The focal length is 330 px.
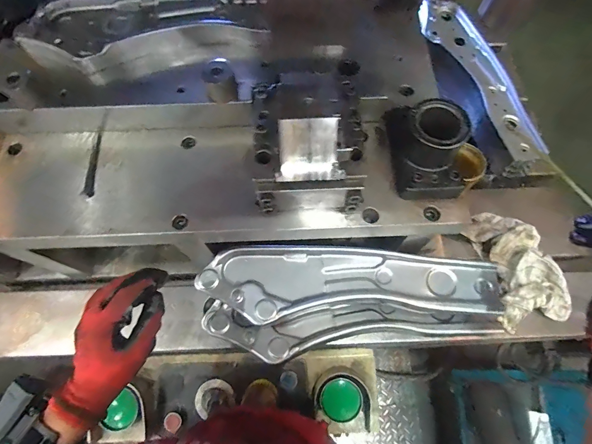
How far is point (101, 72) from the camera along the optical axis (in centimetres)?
44.9

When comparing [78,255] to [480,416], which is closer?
[78,255]

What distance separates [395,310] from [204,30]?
0.476m

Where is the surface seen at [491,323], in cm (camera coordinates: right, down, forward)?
(28.9, 15.0, 48.9)

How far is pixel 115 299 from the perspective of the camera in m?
0.342

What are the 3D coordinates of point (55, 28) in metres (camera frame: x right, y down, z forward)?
(-0.326, -0.262, 0.449)

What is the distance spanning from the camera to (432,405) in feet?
4.497

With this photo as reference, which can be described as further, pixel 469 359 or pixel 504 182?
pixel 469 359

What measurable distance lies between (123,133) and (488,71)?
70.6 centimetres

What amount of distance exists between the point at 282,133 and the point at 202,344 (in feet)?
1.331

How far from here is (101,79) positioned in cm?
45.7

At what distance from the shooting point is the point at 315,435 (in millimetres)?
414

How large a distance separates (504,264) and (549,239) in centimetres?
15.7

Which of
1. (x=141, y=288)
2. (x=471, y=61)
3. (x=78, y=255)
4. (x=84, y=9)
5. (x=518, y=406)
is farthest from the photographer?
(x=518, y=406)

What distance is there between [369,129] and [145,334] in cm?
37.4

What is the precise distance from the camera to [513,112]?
659 mm

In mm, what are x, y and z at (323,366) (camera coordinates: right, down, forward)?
(47, 249, 570)

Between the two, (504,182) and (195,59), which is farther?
(504,182)

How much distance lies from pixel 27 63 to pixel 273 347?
1.631 ft

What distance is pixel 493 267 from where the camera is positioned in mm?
480

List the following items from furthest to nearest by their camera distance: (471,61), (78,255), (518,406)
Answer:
(518,406) → (471,61) → (78,255)

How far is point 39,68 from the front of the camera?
0.430 metres

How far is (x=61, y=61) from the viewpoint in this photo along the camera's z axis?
43.0 cm
